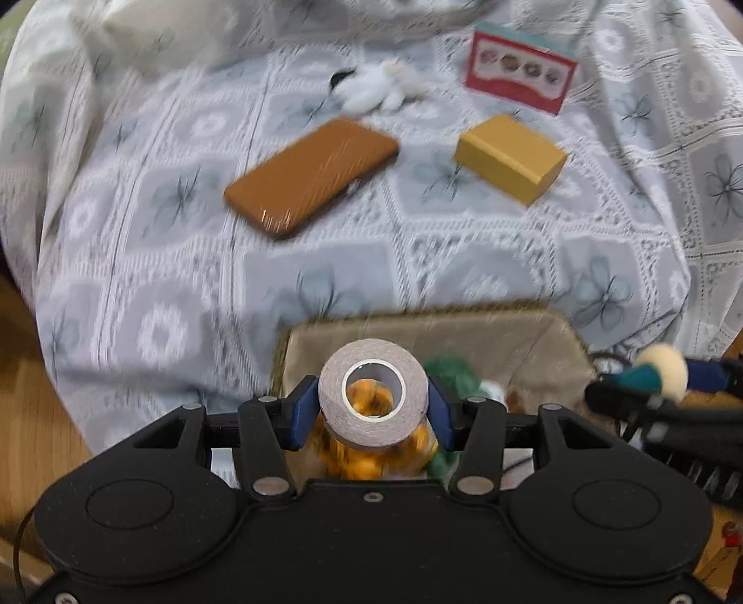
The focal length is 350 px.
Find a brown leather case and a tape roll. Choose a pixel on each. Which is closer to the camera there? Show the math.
Brown leather case: pixel (292, 185), depth ~ 25.2 cm
Tape roll: pixel (383, 361), depth ~ 14.1 cm
Compare the depths: 14.1 < 25.2
Closer: tape roll
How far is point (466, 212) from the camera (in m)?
0.263
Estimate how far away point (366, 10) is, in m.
0.343
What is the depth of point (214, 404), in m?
0.262
